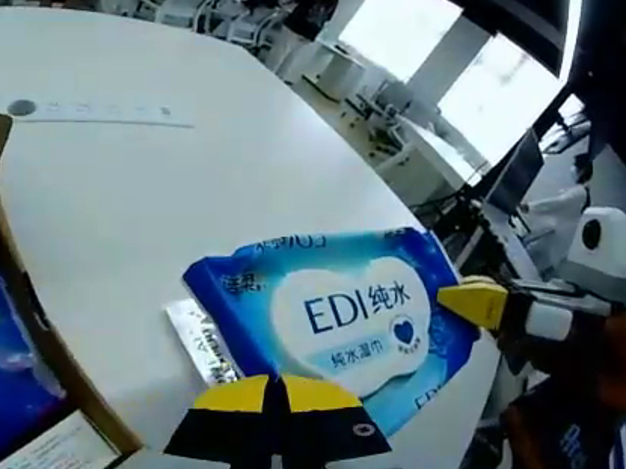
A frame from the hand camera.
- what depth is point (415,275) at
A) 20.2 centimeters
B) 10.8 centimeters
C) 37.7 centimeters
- A
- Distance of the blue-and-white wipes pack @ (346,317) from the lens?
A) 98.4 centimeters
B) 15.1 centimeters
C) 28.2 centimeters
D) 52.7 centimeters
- B
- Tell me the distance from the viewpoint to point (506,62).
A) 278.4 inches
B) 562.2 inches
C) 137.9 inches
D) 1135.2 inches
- C
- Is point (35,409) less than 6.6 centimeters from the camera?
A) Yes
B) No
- B
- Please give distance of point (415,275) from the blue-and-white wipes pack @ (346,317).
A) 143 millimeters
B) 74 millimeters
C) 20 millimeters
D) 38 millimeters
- B
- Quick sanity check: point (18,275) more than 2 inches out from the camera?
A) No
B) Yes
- B
